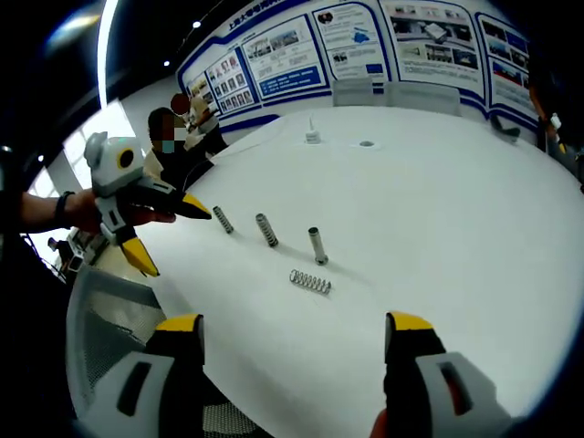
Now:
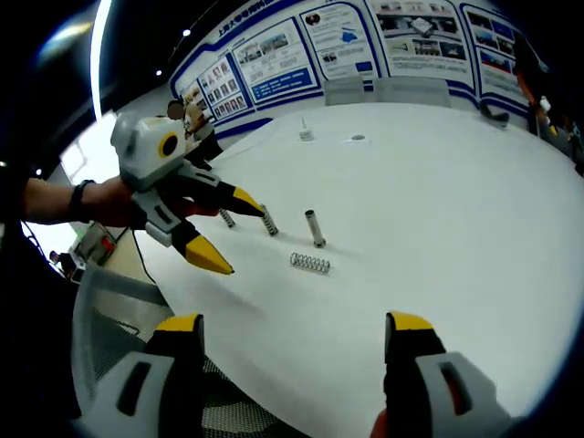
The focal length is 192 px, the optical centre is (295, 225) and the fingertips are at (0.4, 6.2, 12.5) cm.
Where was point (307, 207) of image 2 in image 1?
[312, 223]
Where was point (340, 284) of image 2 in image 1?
[341, 305]
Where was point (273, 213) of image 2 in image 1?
[272, 222]
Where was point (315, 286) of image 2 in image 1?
[315, 305]
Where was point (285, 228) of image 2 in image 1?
[285, 240]
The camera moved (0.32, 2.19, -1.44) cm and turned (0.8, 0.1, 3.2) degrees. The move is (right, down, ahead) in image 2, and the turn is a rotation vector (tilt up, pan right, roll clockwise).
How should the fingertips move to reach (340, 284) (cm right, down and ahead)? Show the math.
Same point in image 1: (341, 305)
Lens distortion: too large to triangulate
Depth ≈ 20.9 cm
Right of the camera ≈ 5.2 cm
Down from the camera ≈ 6.7 cm
From the fingertips = (right, down, depth) − fingertips = (5.2, 6.7, 20.9) − (0.4, 6.2, 12.5) = (4.8, 0.5, 8.4) cm
Between the fingers? no
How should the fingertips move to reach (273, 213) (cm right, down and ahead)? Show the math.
Same point in image 1: (272, 222)
Lens distortion: too large to triangulate
Depth ≈ 35.1 cm
Right of the camera ≈ -4.1 cm
Down from the camera ≈ -2.4 cm
From the fingertips = (right, down, depth) − fingertips = (-4.1, -2.4, 35.1) − (0.4, 6.2, 12.5) = (-4.5, -8.6, 22.6) cm
Between the fingers? no
